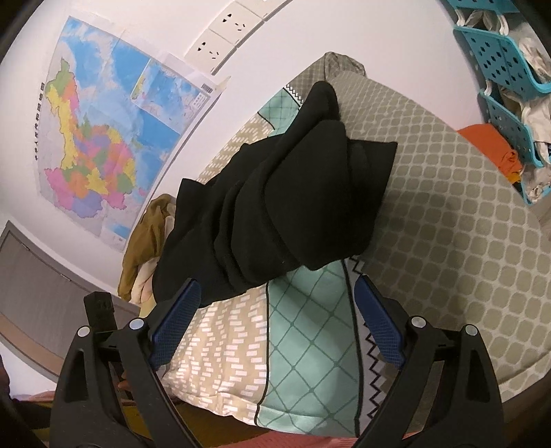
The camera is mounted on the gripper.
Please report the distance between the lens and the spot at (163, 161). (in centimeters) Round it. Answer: 54 centimetres.
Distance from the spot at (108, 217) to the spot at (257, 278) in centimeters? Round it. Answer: 87 centimetres.
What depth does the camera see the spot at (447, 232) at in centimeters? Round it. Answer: 10 centimetres.
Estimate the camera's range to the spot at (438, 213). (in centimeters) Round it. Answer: 11 centimetres.
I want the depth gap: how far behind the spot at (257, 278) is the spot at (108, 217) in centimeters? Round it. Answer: 53 centimetres.
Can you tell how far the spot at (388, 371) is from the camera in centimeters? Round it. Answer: 9 centimetres.
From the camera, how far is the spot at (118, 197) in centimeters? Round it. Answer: 64 centimetres.
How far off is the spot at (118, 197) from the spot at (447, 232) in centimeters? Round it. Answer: 88 centimetres.
